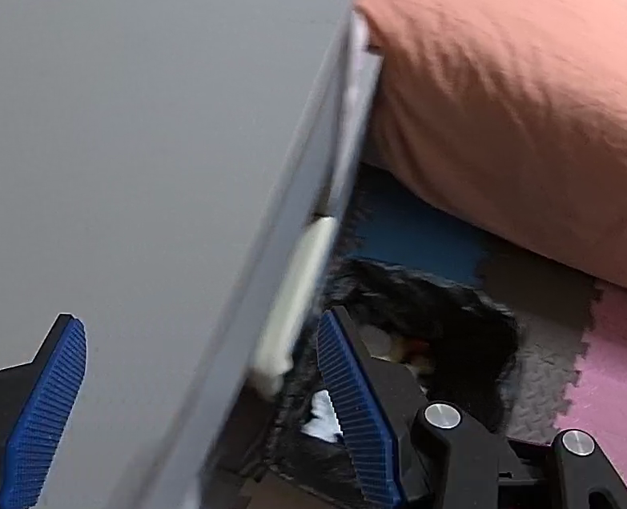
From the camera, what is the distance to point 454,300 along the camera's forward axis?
76.2 centimetres

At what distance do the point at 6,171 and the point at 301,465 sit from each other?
60.8 centimetres

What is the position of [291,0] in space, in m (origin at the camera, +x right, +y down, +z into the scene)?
(-0.008, -0.151, 0.267)

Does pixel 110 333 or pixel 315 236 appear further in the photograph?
pixel 315 236

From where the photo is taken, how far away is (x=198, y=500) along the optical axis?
83.6cm

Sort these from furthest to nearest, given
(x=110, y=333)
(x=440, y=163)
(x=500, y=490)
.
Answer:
(x=440, y=163) > (x=110, y=333) > (x=500, y=490)

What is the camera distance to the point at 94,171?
22.3cm

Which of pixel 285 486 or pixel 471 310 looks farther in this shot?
pixel 285 486

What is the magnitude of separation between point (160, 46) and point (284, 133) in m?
0.095

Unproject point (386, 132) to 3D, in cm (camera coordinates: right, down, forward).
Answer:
(12.6, -19.9, 80.3)

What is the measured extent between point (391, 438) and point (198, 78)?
0.218 meters

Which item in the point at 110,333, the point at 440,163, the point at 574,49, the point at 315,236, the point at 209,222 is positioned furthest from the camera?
the point at 440,163

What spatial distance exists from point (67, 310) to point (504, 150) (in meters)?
0.713

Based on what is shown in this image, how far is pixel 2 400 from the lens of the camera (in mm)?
76

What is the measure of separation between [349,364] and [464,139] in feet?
2.371

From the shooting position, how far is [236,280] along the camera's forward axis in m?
0.208

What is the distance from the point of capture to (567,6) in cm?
67.9

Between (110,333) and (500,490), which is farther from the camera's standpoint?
(110,333)

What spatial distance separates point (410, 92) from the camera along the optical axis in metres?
0.708

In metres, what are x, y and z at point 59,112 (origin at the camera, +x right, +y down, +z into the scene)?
(-0.137, -0.077, 0.235)

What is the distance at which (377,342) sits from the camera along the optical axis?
3.049ft

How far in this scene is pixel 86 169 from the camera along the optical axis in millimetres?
223
